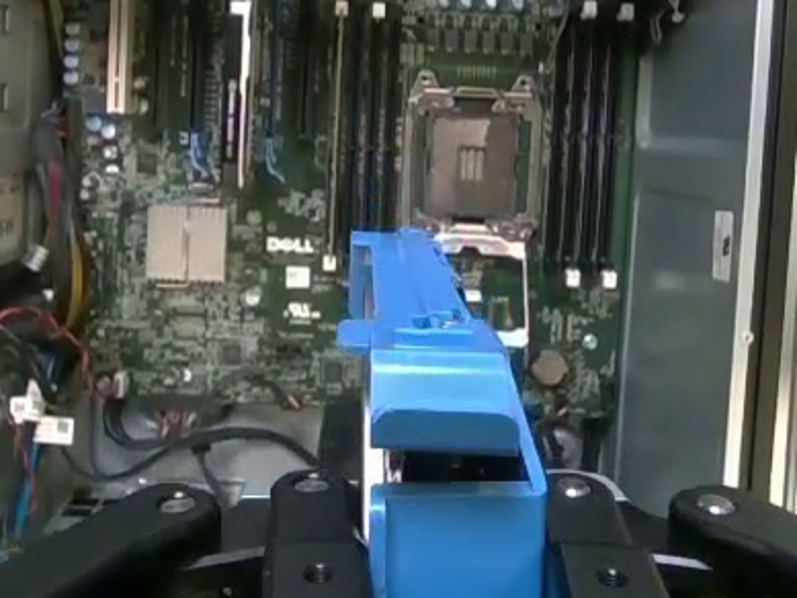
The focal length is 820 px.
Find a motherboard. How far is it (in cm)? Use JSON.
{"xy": [296, 76], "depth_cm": 45.5}
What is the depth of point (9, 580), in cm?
9.2
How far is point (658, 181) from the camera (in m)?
0.44
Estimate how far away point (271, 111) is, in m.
0.46
